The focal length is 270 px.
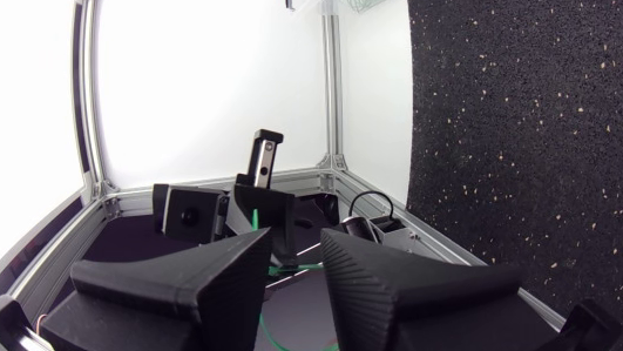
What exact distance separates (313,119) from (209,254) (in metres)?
0.78

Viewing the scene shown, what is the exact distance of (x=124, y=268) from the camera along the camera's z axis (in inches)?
1.75

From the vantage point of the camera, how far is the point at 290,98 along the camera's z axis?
2.535 ft

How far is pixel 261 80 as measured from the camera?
0.73m

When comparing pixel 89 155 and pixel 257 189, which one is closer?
pixel 257 189

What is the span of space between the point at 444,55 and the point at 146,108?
75.0 cm

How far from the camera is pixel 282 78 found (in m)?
0.75

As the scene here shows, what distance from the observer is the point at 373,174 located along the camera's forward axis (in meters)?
0.67

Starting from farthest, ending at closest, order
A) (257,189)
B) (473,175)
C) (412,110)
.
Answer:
1. (412,110)
2. (473,175)
3. (257,189)

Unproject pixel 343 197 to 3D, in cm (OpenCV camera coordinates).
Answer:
(9.3, 6.6, 78.2)

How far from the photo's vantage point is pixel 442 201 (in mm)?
417

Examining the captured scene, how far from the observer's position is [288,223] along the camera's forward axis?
19.2 cm

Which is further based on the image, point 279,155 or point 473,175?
point 279,155

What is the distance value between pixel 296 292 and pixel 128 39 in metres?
1.76

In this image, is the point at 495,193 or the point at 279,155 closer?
the point at 495,193

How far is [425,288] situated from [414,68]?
473 millimetres

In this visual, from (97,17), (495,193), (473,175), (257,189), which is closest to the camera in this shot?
(257,189)

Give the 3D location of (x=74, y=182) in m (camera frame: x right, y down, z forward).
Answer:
(-0.646, 0.028, 0.516)

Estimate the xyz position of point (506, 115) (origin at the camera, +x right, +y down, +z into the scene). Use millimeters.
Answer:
(252, -73, 271)

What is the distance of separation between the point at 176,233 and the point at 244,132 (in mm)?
590

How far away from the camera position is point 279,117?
78.1 centimetres

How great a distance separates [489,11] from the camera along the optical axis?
0.806ft

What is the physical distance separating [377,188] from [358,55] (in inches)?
13.58
